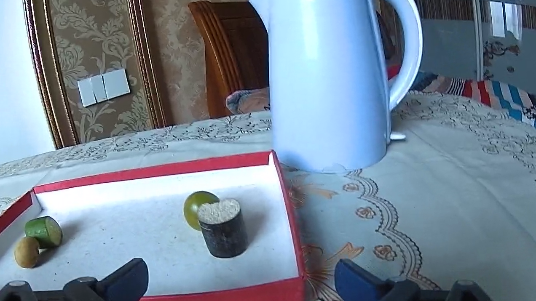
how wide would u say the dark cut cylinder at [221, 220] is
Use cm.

3.2

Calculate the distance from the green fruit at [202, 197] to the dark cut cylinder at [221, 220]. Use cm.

4.2

